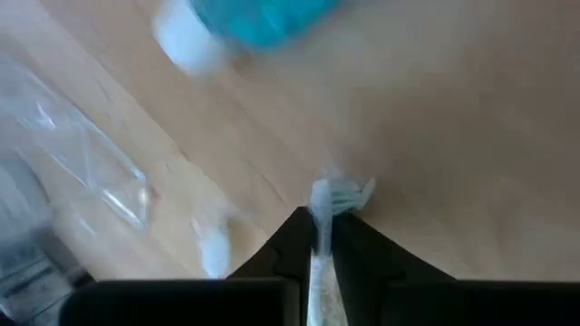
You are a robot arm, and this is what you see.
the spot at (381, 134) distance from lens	9.5 centimetres
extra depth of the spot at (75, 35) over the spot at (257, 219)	2.5 centimetres
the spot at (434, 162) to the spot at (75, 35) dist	20.2 centimetres
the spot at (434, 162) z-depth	8.9 centimetres
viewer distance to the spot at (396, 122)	9.1 centimetres
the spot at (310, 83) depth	10.1 centimetres
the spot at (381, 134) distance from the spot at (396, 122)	0.6 centimetres
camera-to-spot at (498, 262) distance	9.0 centimetres
